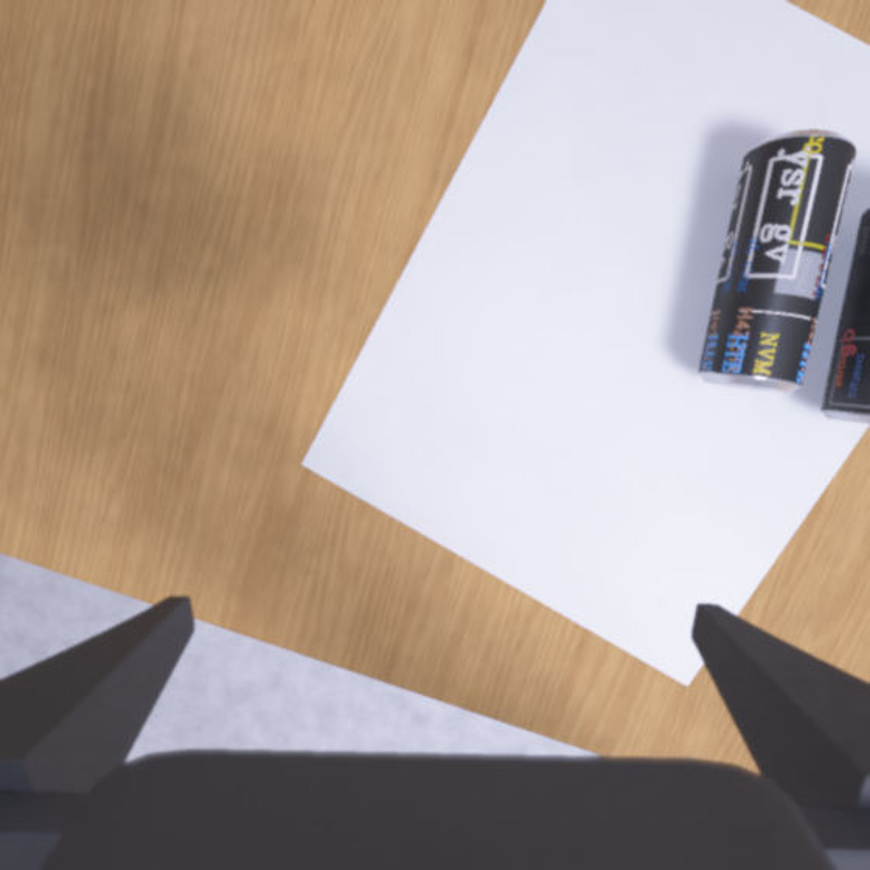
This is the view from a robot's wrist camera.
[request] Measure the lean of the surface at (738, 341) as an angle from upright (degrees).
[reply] 46°
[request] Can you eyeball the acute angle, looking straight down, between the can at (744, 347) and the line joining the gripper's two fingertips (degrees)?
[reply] 82°
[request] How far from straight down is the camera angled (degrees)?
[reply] 8°
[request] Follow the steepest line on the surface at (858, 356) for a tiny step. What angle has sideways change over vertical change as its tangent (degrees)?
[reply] 17°
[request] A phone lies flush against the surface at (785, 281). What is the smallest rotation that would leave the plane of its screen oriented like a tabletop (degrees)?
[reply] 9°
